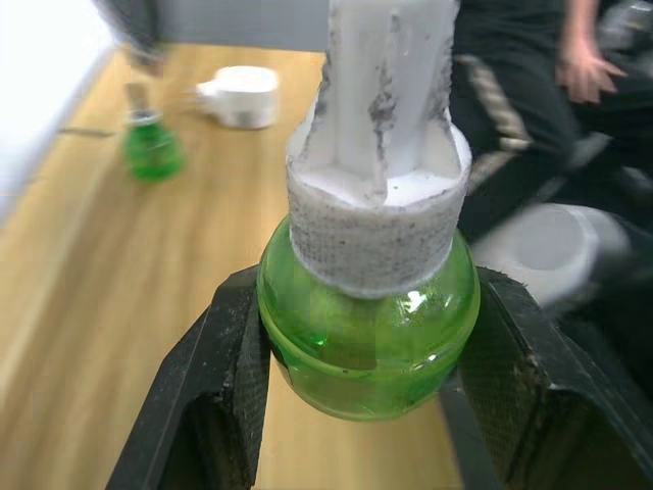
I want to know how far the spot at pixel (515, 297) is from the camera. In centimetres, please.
7.0 centimetres
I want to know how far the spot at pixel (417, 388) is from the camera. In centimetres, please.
7.0 centimetres
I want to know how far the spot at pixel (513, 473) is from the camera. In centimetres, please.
6.5 centimetres
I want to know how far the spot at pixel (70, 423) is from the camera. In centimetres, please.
19.8 centimetres
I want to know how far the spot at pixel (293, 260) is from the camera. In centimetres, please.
6.6 centimetres
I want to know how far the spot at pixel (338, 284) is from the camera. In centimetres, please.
6.0 centimetres
